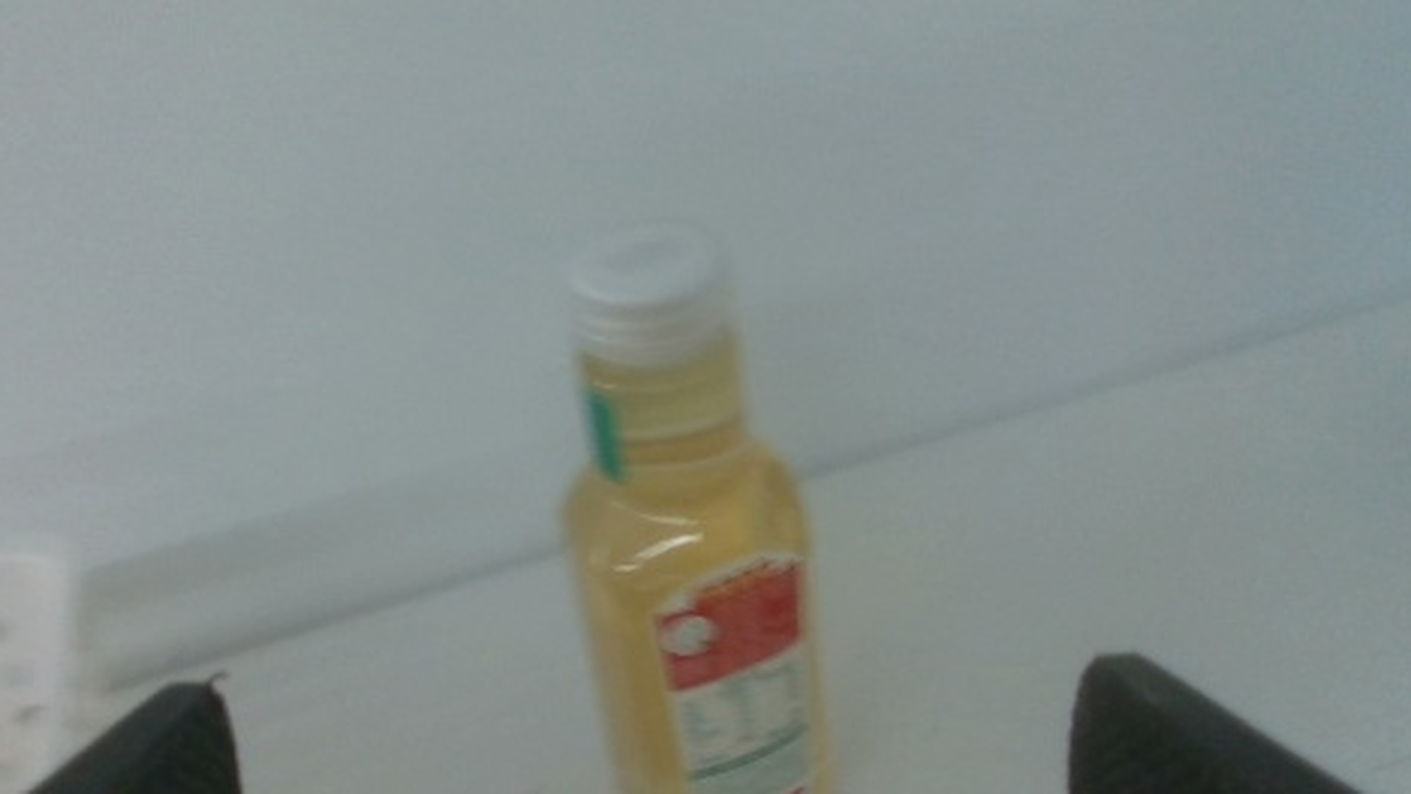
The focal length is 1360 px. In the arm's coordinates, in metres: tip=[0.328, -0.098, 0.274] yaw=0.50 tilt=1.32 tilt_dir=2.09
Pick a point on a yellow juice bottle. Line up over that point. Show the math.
Yellow juice bottle: at (687, 603)
Where the gripper would land: below the image
Offset right in the image ≈ -0.002 m
Offset up in the image ≈ 0.166 m
Image right, in the arm's axes = (cos(yaw), sin(yaw)) = (cos(0.50), sin(0.50)) = (0.878, 0.479)
Image up, in the arm's axes = (-sin(yaw), cos(yaw)) = (-0.479, 0.878)
Move = offset right * image right + offset up * image up = -0.002 * (0.878, 0.479) + 0.166 * (-0.479, 0.878) = (-0.081, 0.145) m
New position = tip + move = (0.328, -0.098) + (-0.081, 0.145) = (0.247, 0.047) m
Distance to move = sqrt((-0.081)^2 + 0.145^2) = 0.166 m
Lined up before the move (within 0.02 m)? 0.166 >= 0.02, so no
